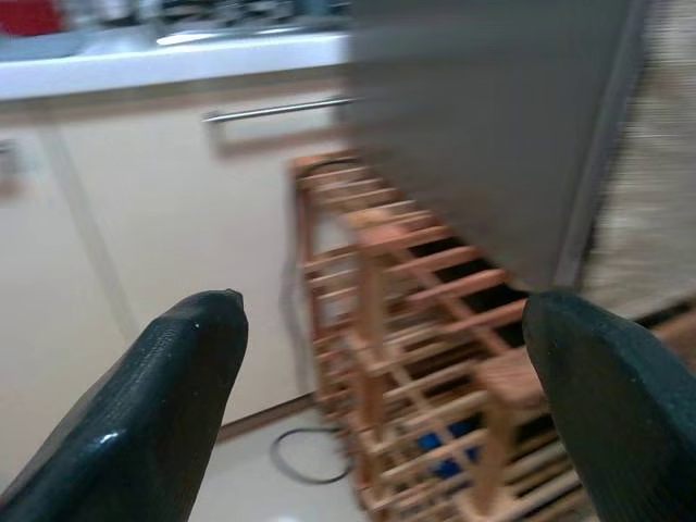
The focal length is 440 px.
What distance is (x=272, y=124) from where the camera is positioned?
0.637 metres

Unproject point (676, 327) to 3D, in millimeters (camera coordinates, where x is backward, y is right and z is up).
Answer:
(-394, 288, -57)

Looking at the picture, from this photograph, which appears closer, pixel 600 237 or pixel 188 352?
pixel 188 352

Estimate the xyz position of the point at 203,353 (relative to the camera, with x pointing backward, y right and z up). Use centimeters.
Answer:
(-7.6, -2.5, -1.6)

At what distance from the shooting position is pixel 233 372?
0.094m

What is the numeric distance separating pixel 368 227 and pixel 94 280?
0.416 meters

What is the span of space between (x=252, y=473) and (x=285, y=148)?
639 mm

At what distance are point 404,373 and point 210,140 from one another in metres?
0.408

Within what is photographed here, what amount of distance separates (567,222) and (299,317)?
0.578 metres

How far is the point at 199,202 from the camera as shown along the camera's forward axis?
646 mm

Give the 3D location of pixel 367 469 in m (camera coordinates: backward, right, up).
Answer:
(-0.757, 0.026, -0.350)

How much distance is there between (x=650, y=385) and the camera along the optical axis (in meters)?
0.064

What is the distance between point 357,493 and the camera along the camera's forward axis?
85.7 centimetres

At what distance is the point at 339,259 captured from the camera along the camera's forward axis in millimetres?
756

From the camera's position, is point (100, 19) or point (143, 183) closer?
point (143, 183)

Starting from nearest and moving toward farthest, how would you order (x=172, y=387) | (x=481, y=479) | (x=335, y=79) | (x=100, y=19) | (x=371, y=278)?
(x=172, y=387)
(x=481, y=479)
(x=371, y=278)
(x=335, y=79)
(x=100, y=19)

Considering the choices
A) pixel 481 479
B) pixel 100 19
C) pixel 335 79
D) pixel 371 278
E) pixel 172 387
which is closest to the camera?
pixel 172 387

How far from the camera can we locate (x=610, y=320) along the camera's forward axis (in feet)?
0.256

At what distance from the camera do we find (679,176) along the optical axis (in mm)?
300

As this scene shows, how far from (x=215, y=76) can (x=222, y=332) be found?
571mm

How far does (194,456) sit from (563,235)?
13.79 inches

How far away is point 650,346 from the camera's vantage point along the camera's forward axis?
2.74 inches
